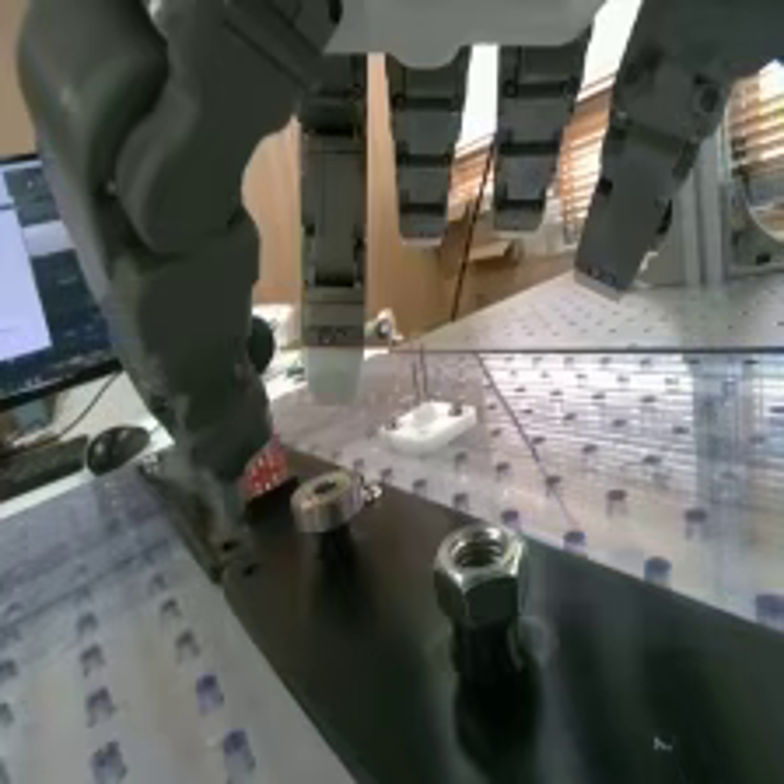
The real-world width of the shiny hexagonal nut is close to two centimetres.
